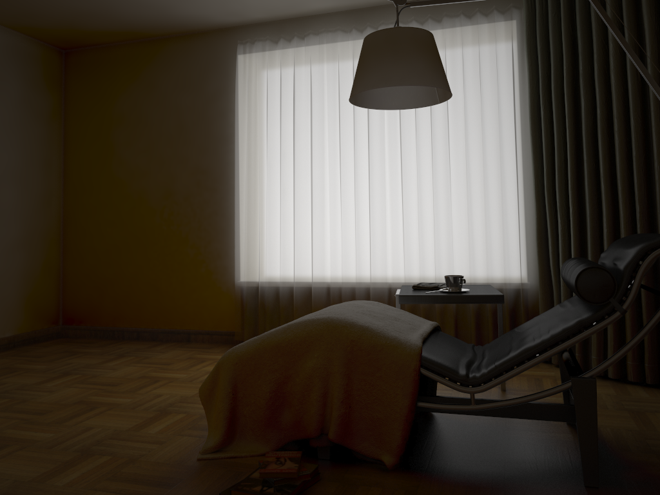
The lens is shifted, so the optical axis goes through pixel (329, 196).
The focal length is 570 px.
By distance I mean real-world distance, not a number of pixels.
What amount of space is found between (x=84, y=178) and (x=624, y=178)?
409 centimetres

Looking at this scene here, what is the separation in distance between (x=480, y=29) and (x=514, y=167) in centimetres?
96

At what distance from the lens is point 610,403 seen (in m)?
2.68

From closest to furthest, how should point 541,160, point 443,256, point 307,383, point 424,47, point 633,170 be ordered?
point 307,383, point 424,47, point 633,170, point 541,160, point 443,256

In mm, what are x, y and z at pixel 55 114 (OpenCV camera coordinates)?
(-2350, -700, 4866)

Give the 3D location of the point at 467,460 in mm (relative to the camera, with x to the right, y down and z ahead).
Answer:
(495, 950, 2048)

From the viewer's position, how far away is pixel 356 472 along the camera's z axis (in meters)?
1.97

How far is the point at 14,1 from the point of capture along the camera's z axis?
3.94 meters

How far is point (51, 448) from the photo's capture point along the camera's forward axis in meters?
2.25

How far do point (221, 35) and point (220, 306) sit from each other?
6.99ft

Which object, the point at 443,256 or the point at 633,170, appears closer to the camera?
the point at 633,170

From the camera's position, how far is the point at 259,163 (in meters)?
4.27

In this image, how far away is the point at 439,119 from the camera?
3.88 meters

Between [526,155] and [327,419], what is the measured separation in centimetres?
233

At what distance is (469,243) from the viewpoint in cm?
375

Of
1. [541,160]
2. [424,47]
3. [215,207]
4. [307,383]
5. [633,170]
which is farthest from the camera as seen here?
[215,207]

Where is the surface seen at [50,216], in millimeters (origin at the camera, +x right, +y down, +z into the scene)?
(-2343, 167, 4773)

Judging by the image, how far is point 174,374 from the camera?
3.41 metres

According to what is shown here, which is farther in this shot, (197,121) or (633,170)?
(197,121)

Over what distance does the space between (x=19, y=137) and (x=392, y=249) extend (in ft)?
10.0

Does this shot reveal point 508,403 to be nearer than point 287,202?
Yes

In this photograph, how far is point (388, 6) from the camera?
412 cm

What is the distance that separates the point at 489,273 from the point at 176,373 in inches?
81.2
